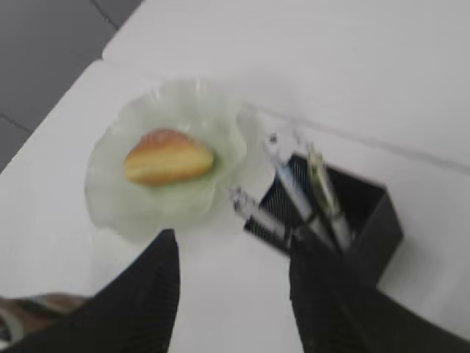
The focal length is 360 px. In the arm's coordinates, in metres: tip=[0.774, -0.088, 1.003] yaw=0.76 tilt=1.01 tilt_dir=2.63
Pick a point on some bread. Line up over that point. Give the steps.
Bread: at (170, 156)
Going straight down, the gripper lands at: (342, 313)
Gap right in the picture ≈ -0.153 m
Gap up in the picture ≈ 0.164 m
Picture right, in the arm's axes = (cos(yaw), sin(yaw)) = (cos(0.76), sin(0.76)) = (0.725, 0.689)
Picture up, in the arm's axes = (-sin(yaw), cos(yaw)) = (-0.689, 0.725)
Move = gap right × picture right + gap up × picture up = -0.153 × (0.725, 0.689) + 0.164 × (-0.689, 0.725) = (-0.224, 0.013) m
Target = tip + move = (0.774, -0.088) + (-0.224, 0.013) = (0.550, -0.075) m
Distance to move = √((-0.224)² + 0.013²) = 0.224 m
Lined up before moving (within 0.02 m)? 0.224 ≥ 0.02, so no
